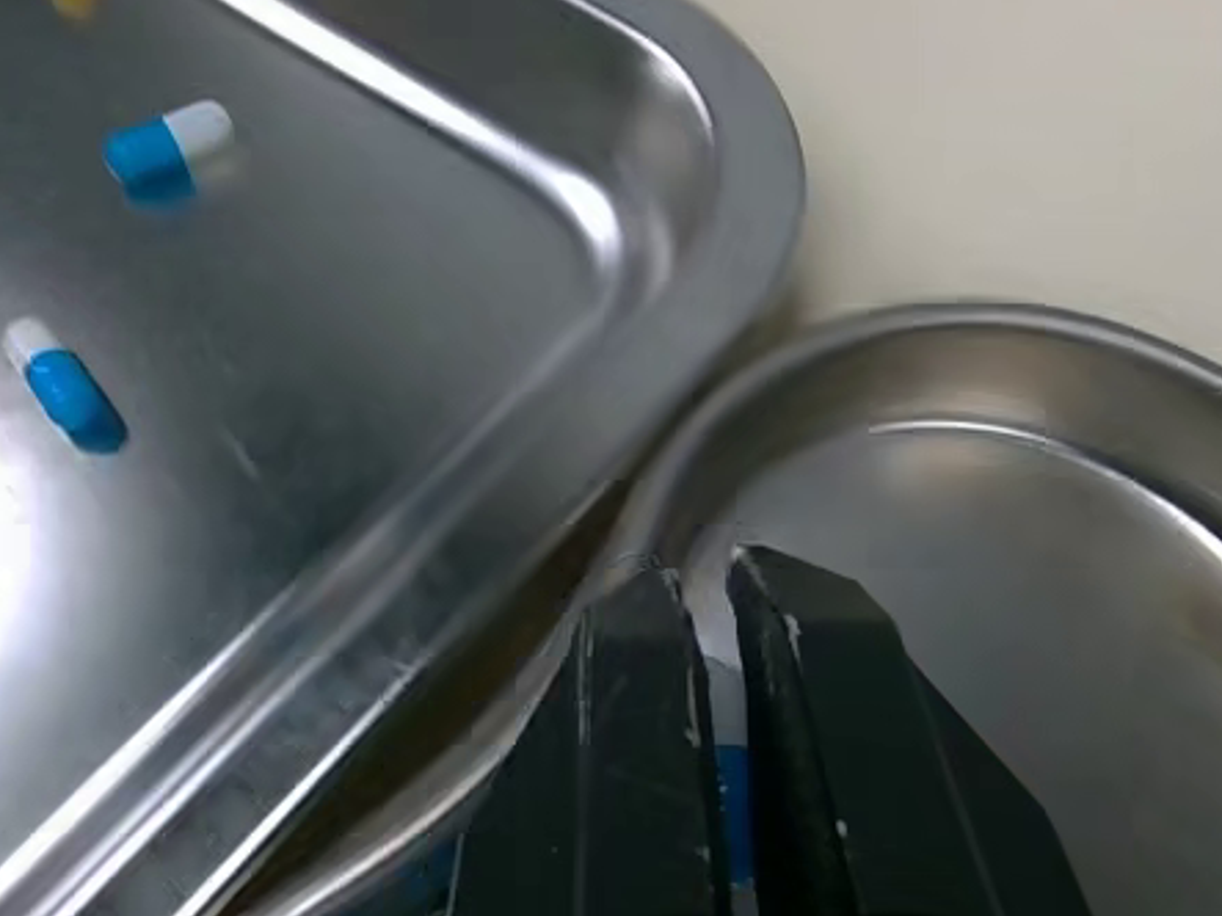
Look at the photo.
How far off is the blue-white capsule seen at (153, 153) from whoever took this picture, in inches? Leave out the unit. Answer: 7.0
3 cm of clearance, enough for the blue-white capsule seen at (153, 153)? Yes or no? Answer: yes
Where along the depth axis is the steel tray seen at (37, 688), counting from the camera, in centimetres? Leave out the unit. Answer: 13.6
